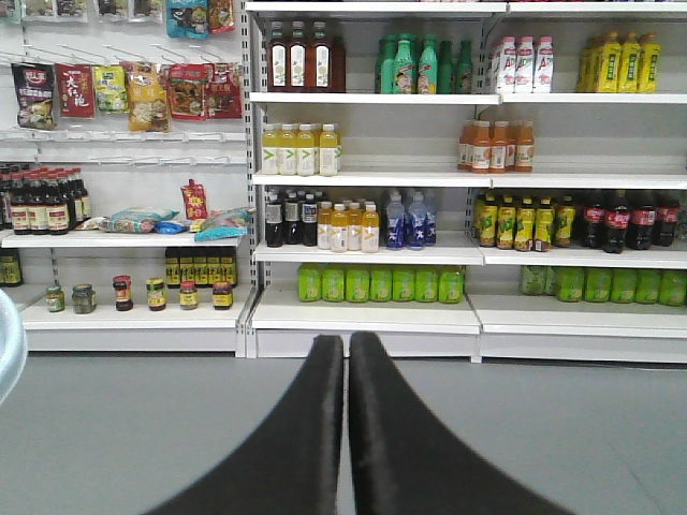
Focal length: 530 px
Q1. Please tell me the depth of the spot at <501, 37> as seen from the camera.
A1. 206 cm.

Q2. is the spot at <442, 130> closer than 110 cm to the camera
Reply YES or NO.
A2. NO.

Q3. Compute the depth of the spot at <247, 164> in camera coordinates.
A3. 223 cm.

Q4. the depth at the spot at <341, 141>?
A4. 220 cm.

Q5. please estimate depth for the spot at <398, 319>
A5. 207 cm.

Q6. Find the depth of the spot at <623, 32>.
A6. 204 cm.

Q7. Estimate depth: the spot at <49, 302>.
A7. 213 cm.

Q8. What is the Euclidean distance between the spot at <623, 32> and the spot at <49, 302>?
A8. 245 cm.

